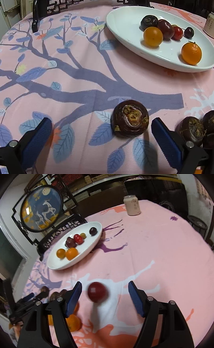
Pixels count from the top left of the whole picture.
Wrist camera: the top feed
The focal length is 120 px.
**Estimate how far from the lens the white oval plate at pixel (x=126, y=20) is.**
0.261 m

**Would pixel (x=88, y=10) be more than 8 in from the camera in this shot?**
yes

